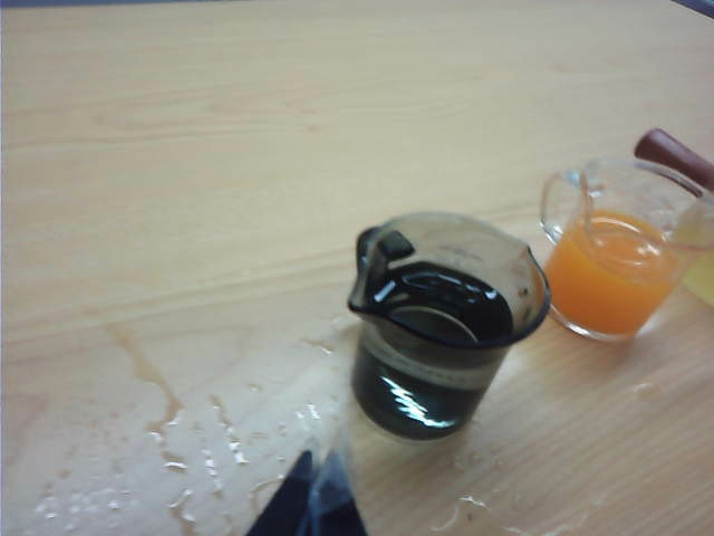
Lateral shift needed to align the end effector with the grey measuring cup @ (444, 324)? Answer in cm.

3.8cm right

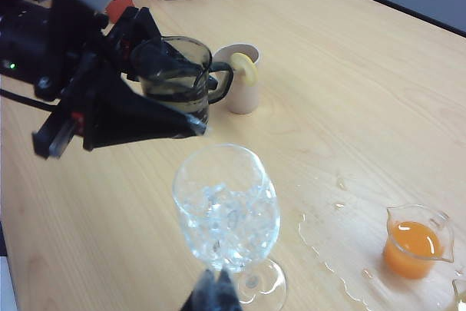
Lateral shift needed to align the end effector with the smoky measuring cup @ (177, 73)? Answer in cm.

4.6cm left

